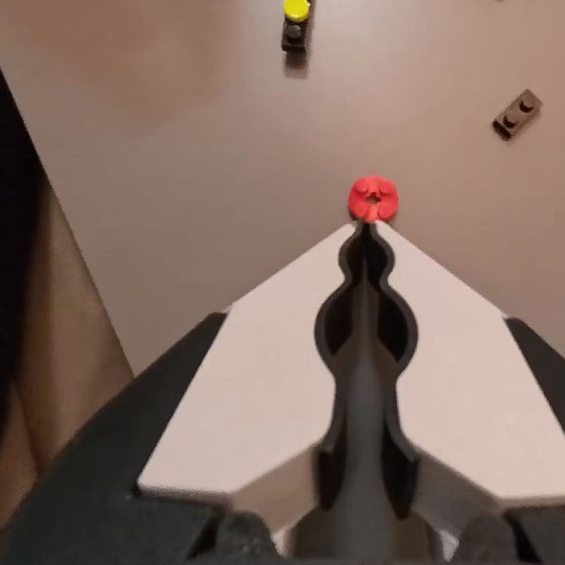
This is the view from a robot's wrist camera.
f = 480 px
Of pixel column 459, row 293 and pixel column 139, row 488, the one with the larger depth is pixel column 459, row 293.
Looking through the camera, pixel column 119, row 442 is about eight centimetres away.
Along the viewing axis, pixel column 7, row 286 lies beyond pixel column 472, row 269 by five centimetres.
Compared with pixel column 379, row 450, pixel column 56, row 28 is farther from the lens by three centimetres.
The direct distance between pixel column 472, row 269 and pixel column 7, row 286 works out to sixteen centimetres.
